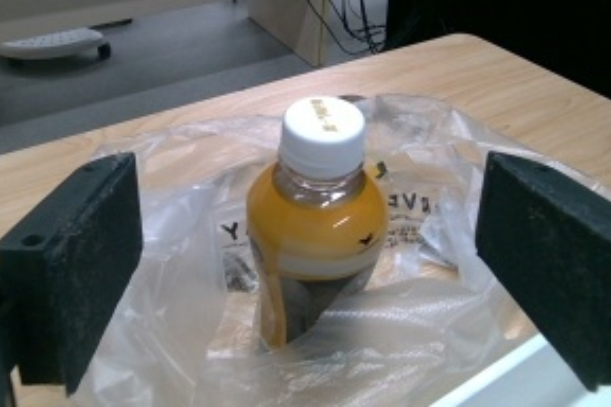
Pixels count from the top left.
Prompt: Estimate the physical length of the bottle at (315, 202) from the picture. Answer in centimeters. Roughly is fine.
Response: 8 cm

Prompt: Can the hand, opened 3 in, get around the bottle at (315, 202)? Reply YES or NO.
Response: YES

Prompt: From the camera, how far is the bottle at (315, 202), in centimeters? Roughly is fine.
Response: 17 cm

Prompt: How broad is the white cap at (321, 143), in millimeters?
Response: 28 mm

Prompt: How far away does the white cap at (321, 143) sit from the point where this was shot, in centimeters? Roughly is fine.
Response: 15 cm

